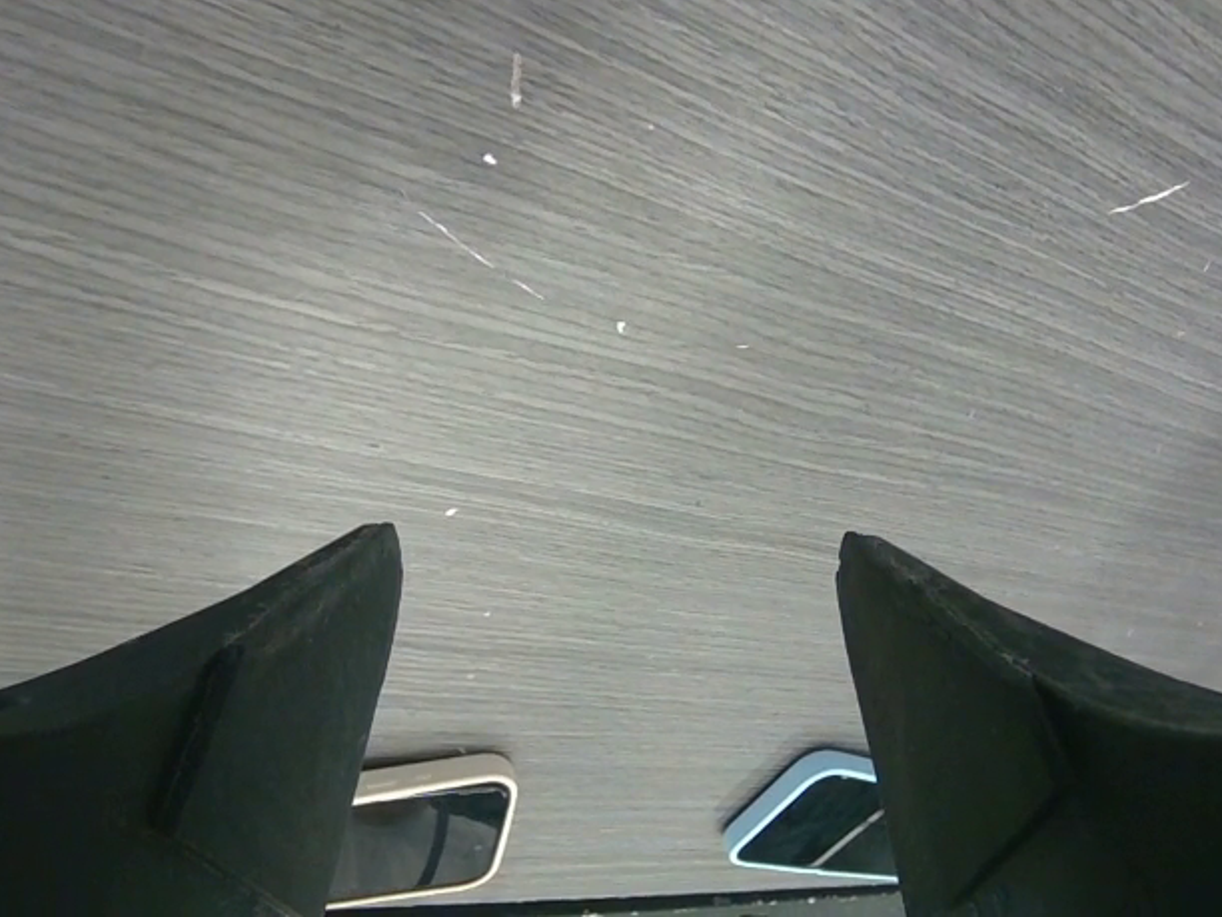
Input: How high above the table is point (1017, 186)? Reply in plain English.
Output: Measured up from the table, point (1017, 186) is at 0.000 m.
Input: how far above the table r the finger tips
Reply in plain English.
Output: The tool tip's height over the table is 0.087 m.
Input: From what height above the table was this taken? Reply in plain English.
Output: The camera is 0.191 m above the table.
